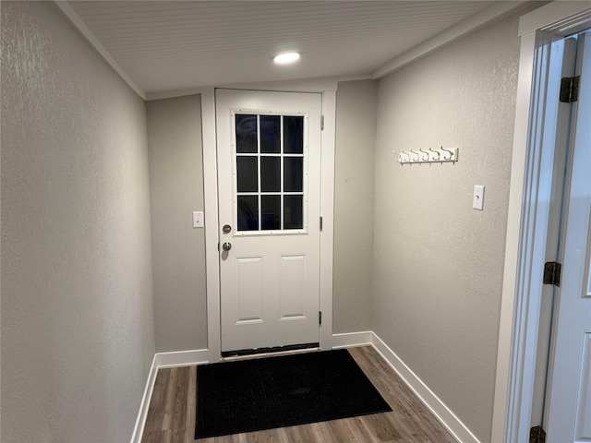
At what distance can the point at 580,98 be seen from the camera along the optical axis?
1583 mm

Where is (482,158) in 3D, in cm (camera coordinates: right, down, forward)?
(90, -31, 189)

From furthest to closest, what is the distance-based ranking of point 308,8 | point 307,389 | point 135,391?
point 307,389
point 135,391
point 308,8

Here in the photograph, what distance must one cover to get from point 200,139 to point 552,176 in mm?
2098

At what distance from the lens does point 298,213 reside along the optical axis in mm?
3014

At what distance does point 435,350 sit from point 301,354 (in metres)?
1.11

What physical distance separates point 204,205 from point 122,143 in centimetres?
93

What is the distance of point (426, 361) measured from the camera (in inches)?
97.9

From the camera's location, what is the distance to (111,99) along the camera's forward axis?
176cm

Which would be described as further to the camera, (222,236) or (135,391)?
(222,236)

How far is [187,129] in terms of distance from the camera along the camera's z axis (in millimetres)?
2725

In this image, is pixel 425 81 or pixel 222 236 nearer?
pixel 425 81

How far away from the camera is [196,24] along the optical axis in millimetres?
1391

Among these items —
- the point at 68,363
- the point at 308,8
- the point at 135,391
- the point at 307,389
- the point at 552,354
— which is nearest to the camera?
the point at 68,363

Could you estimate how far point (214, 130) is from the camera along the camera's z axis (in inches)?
109

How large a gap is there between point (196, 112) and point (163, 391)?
6.29 ft

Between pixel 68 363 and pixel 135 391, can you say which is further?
pixel 135 391

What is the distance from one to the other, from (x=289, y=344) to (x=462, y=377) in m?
1.40

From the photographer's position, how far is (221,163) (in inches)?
111

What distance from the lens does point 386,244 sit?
2.96 metres

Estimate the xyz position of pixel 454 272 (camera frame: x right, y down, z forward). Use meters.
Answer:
(0.88, 0.28, 2.15)

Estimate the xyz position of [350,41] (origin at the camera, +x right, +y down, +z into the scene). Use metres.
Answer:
(0.27, -0.88, 1.91)

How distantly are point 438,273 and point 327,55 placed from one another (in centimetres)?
140
